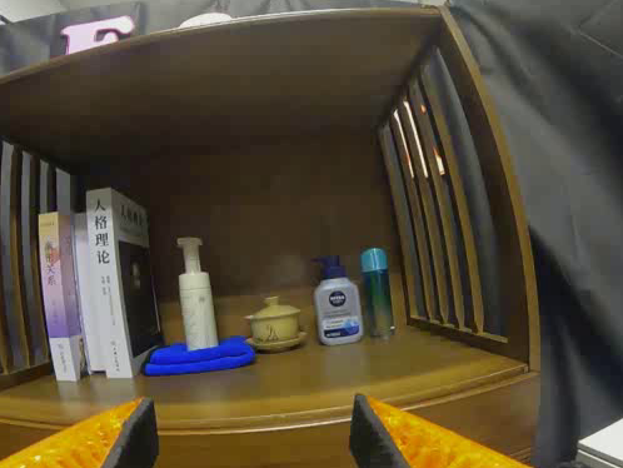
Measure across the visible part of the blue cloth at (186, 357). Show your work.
True size ≈ 13.1 cm
Opposite edges: (146, 363), (253, 349)
Size in the image = √((253 - 146)² + (363 - 349)²) = 108 px
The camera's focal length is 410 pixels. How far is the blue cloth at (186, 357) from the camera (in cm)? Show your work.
Depth = focal length × true size / size in the image = 410 × 13.1 / 108 = 49.7 cm
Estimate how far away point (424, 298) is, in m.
0.528
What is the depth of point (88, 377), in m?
0.454
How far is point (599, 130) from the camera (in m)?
0.756
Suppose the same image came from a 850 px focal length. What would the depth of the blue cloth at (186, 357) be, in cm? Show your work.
Depth = focal length × true size / size in the image = 850 × 13.1 / 108 = 103.1 cm
